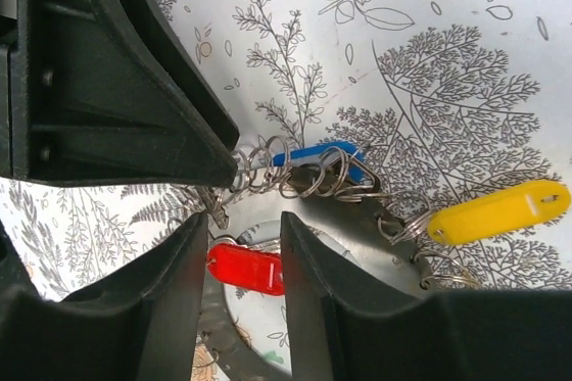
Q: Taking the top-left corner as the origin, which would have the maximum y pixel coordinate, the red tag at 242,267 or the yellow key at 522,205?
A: The red tag
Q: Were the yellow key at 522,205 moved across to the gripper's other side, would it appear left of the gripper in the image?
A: Yes
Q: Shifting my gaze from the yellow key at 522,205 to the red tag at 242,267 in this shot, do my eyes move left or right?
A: Left
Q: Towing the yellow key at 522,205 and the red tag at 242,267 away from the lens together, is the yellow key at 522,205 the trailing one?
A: Yes
